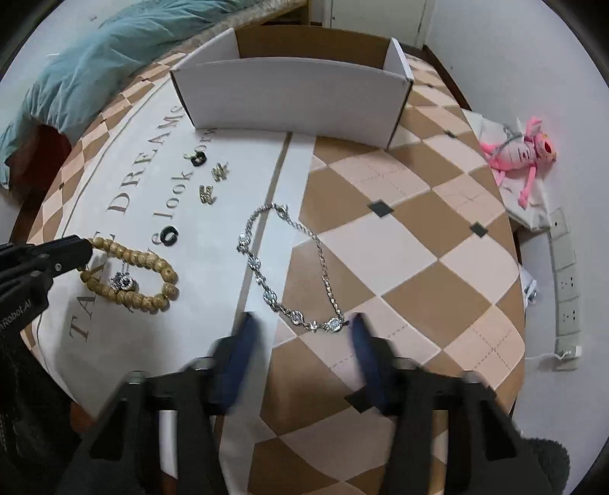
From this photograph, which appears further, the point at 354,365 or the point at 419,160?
the point at 419,160

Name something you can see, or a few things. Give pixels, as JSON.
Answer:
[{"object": "pink plush toy", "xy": [525, 152]}, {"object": "silver chain bracelet", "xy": [267, 289]}]

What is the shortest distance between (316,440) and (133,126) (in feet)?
1.138

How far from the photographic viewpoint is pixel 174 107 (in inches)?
7.83

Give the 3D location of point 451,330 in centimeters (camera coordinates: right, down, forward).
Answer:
(8.7, 4.2, 11.3)

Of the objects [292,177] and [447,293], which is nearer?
[447,293]

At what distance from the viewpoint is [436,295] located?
0.125 metres

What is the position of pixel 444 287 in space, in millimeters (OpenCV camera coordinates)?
(88, 18, 126)

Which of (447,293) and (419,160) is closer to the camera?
(447,293)

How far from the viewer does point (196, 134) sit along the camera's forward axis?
0.178 m

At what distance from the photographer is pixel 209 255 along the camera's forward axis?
0.138 meters

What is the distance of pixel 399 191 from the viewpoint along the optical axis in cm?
15.5

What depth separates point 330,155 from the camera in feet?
0.543

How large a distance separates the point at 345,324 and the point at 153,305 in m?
0.117

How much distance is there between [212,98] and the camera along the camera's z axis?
14.5cm

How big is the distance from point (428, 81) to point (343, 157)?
0.243 meters

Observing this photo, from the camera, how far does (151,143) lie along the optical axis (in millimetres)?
178

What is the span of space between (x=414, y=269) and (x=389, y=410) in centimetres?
9.4
